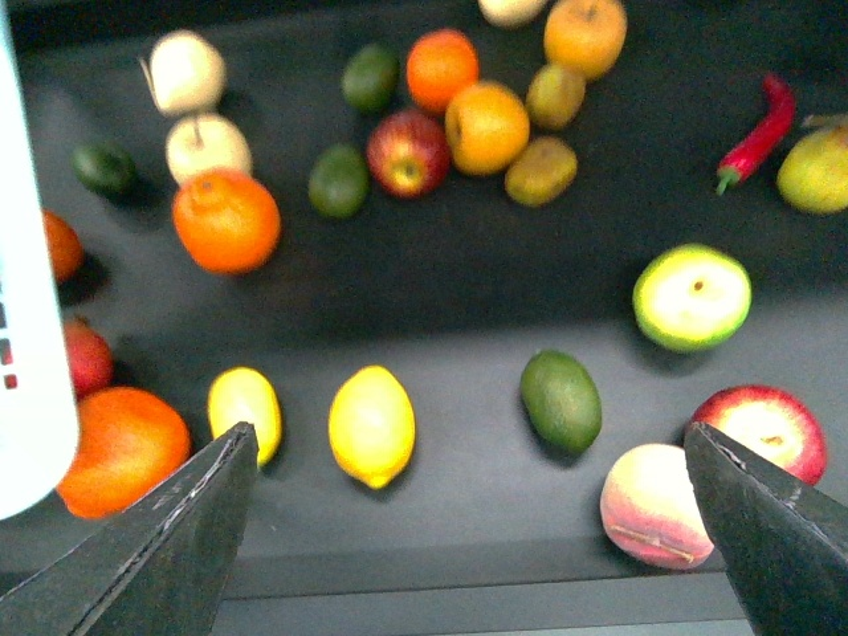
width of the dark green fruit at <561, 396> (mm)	56
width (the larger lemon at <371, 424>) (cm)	7.3
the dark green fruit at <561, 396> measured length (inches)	3.3
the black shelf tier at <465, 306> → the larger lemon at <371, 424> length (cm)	15.5
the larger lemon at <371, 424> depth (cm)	38.7
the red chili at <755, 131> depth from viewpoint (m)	0.530
